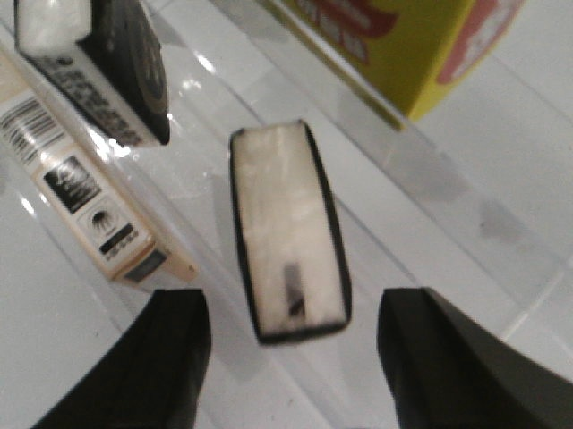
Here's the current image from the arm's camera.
The depth of the point at x=35, y=130 is 190 mm.
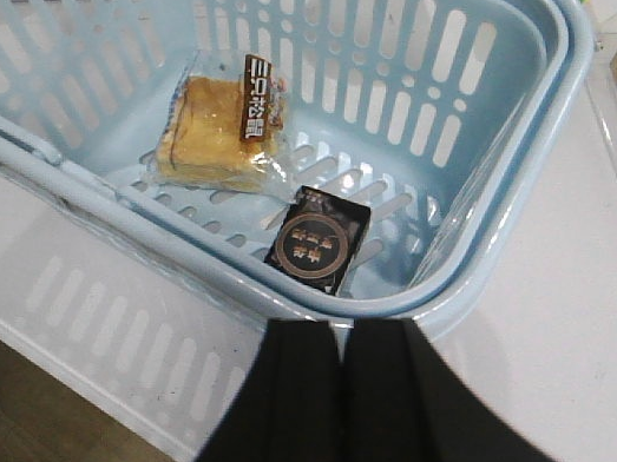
The depth of the point at x=185, y=204 is 434 mm.
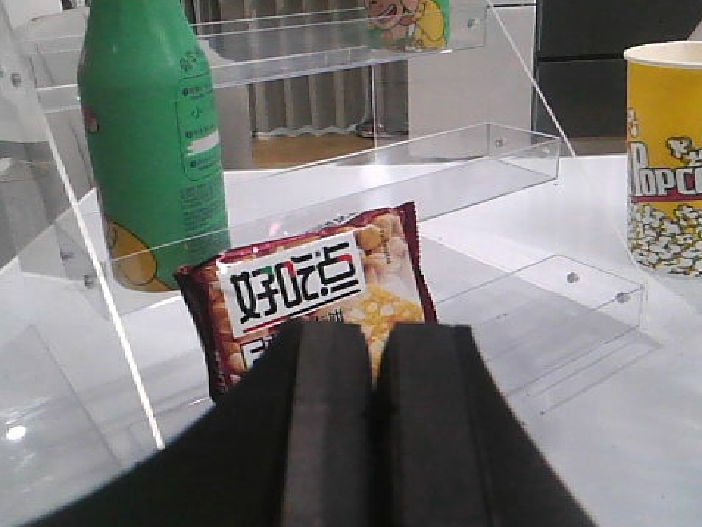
The depth of the point at x=105, y=86 is 346 mm.
